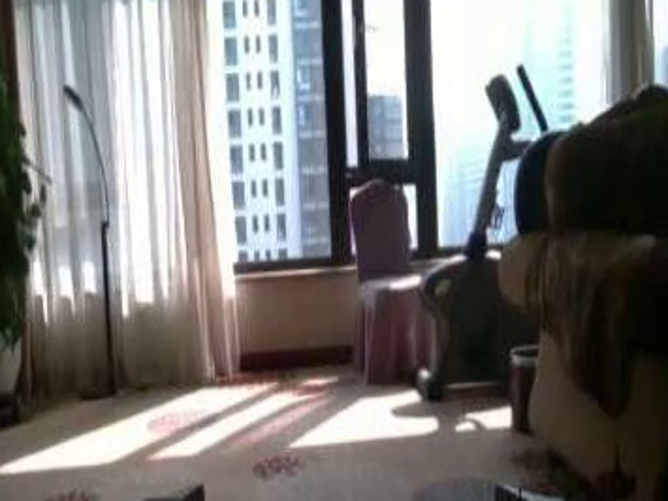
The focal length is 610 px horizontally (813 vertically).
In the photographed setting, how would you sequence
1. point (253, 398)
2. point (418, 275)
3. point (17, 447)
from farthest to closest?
1. point (418, 275)
2. point (253, 398)
3. point (17, 447)

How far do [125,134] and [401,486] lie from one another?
2.588 metres

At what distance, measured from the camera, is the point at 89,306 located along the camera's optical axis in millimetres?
3826

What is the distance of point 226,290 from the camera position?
3939 millimetres

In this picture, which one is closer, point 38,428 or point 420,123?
point 38,428

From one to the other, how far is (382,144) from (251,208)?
942mm

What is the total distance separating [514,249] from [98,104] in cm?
275.6

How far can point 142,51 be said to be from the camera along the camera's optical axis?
3.897 m

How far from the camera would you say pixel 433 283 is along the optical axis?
127.71 inches

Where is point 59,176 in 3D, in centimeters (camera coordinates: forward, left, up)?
(381.2, 171.8, 34.5)

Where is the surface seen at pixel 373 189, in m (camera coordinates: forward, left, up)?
(3.983, -0.250, 0.288)

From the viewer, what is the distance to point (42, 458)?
2.691 m

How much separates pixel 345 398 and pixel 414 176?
55.54 inches

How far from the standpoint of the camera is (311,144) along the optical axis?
419.9 cm

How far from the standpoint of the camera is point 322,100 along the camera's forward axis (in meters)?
4.205

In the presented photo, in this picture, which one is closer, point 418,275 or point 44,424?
point 44,424

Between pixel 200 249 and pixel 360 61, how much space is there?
138.3cm

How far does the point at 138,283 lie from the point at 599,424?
9.453 feet

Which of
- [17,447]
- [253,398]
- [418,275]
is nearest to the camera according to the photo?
[17,447]

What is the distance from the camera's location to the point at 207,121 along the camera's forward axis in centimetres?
392.1

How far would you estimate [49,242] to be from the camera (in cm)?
379.9

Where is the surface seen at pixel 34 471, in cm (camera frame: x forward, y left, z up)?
(252.9, 127.3, -70.5)
